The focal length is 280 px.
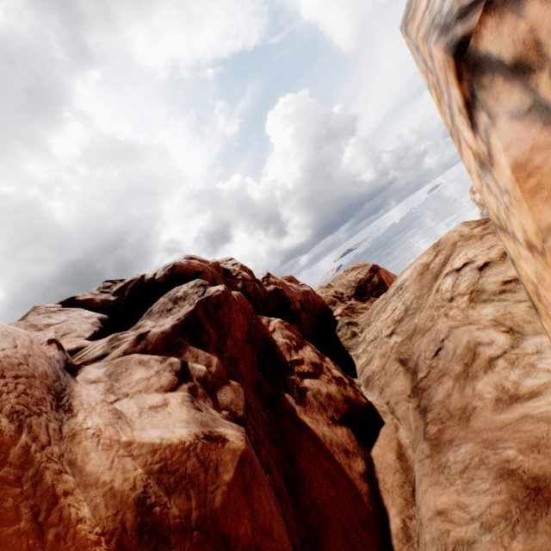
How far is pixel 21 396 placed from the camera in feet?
5.83

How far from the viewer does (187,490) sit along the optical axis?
2.00m

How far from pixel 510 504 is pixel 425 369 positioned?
5.20 metres

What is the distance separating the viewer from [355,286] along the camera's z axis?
27.0m

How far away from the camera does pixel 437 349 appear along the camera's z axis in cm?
889

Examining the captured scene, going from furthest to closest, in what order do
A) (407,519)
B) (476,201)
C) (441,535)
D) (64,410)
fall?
(476,201) > (407,519) > (441,535) > (64,410)

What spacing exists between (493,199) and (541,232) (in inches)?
89.8

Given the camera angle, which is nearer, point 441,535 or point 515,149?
point 515,149

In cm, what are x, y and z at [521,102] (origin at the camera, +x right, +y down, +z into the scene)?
(277, -194, 310)

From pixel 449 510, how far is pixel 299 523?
9.15 ft

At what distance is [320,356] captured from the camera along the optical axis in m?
13.2

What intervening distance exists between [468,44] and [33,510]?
6.25 m

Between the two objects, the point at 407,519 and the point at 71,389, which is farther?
the point at 407,519

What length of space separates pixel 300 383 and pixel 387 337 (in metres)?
5.69

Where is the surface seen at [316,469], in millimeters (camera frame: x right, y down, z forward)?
(1005, 4773, 6773)

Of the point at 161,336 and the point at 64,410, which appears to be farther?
the point at 161,336

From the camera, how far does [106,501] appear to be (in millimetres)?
1699

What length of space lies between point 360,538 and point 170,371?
535 centimetres

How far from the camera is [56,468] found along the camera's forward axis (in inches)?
63.1

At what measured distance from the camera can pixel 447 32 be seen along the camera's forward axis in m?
4.40

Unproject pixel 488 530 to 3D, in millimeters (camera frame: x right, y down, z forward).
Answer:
(3245, 3887, 4195)

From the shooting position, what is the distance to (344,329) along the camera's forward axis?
19.3 meters

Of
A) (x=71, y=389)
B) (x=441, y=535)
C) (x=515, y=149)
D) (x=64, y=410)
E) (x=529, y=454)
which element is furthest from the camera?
(x=441, y=535)
